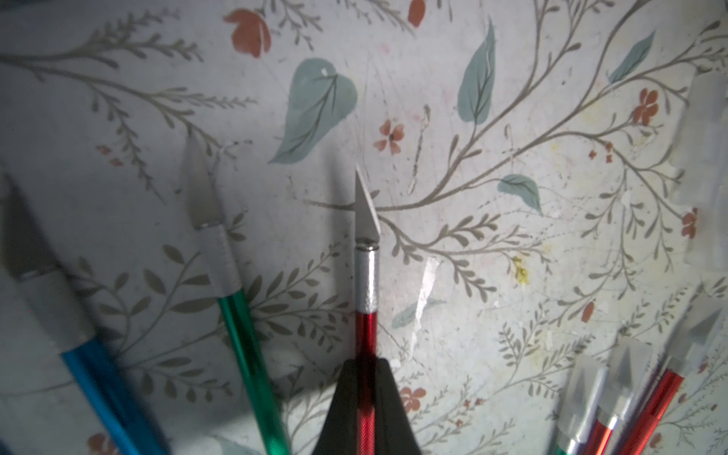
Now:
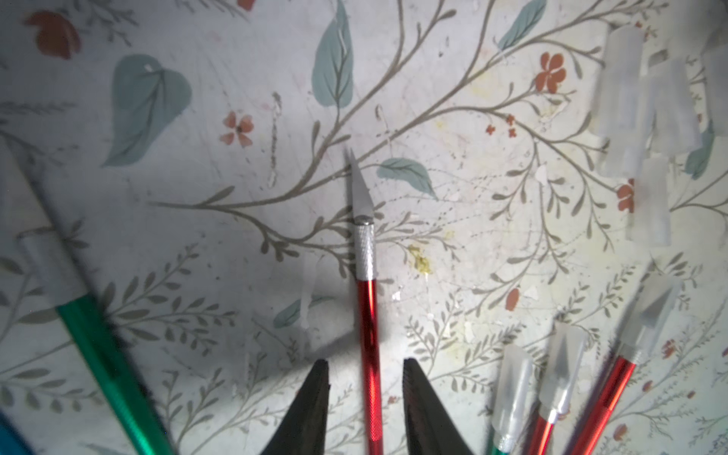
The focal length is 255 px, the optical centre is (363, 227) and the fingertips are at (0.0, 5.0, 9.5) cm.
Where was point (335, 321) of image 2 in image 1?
[443, 324]
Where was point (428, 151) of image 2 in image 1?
[541, 170]
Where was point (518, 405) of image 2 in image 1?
[590, 410]
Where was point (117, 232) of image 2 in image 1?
[272, 228]
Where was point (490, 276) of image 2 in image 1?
[573, 290]
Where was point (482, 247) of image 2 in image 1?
[571, 262]
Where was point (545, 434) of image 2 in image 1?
[604, 438]
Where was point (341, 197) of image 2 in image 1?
[465, 207]
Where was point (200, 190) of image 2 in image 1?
[350, 192]
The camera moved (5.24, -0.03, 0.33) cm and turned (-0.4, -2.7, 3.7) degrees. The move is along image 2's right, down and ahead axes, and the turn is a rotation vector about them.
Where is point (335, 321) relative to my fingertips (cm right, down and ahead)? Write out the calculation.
Same point in image 1: (443, 324)
Lens distortion: small
Without the rotation = (443, 324) rotated by (0.4, 2.7, -3.7) degrees = (462, 318)
Parallax in x = 462 - 335 = 127 px
Pixels from centre = 462 - 363 = 99 px
Depth = (focal length * move right - pixels from centre * move ahead) / parallax = (255 * 5.24 - 99 * 0.33) / 127 = (1336.2 - 32.67) / 127 = 1303.53 / 127 = 10.3 cm
Right of the camera ≈ -1.1 cm
Down from the camera ≈ 3.6 cm
From the fingertips = (right, down, depth) - fingertips = (-1.1, 3.6, 10.3) - (0.0, 5.0, 9.5) = (-1.1, -1.4, 0.8) cm
If I closed now, would that point be between the fingertips? maybe
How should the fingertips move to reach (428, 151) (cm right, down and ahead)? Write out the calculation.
Same point in image 1: (541, 170)
Lens distortion: small
Without the rotation = (541, 170) rotated by (0.4, 2.7, -3.7) degrees = (556, 154)
Parallax in x = 556 - 428 = 128 px
Pixels from centre = 556 - 363 = 193 px
Depth = (focal length * move right - pixels from centre * move ahead) / parallax = (255 * 5.24 - 193 * 0.33) / 128 = (1336.2 - 63.69) / 128 = 1272.51 / 128 = 9.9 cm
Right of the camera ≈ 2.6 cm
Down from the camera ≈ -2.8 cm
From the fingertips = (right, down, depth) - fingertips = (2.6, -2.8, 9.9) - (0.0, 5.0, 9.5) = (2.6, -7.8, 0.4) cm
If I closed now, would that point be between the fingertips? no
